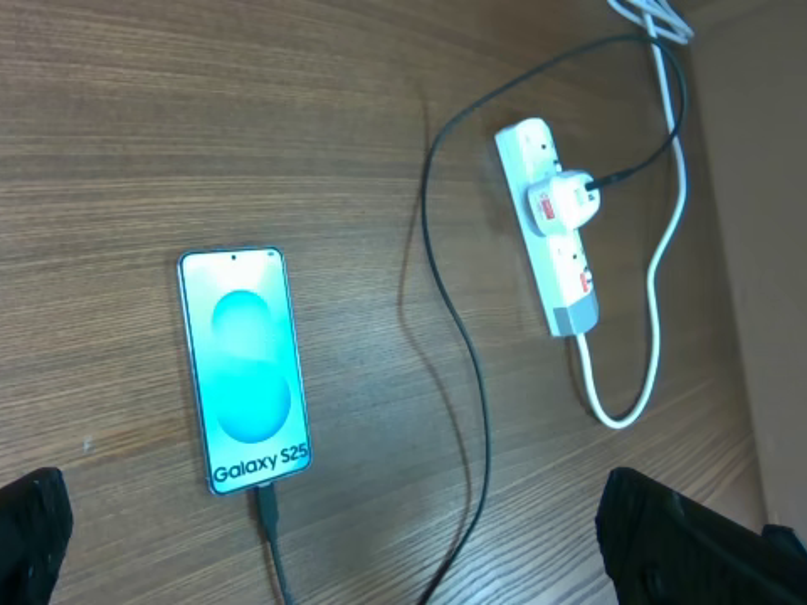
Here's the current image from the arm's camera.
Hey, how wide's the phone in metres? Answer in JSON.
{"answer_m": 0.068}
